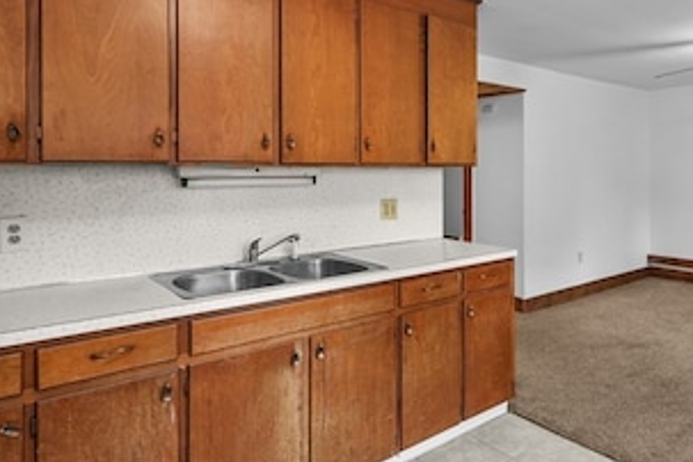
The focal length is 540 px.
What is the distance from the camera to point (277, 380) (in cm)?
228

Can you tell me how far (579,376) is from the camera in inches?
138

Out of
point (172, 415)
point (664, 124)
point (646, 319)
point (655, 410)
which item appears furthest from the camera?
point (664, 124)

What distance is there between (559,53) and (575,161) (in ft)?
4.69

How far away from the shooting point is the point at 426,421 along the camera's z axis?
108 inches

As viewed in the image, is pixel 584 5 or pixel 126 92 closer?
pixel 126 92

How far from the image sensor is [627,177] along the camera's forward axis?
5.92m

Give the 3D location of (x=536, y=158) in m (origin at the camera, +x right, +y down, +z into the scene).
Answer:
(1.87, -0.70, 4.97)

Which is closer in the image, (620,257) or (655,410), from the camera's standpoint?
(655,410)

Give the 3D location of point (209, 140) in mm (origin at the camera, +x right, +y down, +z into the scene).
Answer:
(-526, -390, 2397)

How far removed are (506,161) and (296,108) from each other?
10.0ft

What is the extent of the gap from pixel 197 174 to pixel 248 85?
1.60ft

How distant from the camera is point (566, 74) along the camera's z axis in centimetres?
511

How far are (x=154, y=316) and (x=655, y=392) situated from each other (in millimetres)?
2859

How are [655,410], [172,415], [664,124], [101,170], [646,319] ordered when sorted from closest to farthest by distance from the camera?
[172,415]
[101,170]
[655,410]
[646,319]
[664,124]

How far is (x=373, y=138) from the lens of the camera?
2.82 meters

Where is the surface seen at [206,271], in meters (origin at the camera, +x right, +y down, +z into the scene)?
(-0.58, 0.16, 2.69)

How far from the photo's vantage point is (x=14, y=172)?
7.71 ft

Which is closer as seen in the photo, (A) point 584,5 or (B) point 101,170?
(B) point 101,170

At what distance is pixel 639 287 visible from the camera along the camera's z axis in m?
5.75

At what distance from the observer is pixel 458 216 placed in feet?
18.7

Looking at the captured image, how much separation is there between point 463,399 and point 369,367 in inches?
26.2

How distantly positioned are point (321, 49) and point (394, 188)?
39.4 inches
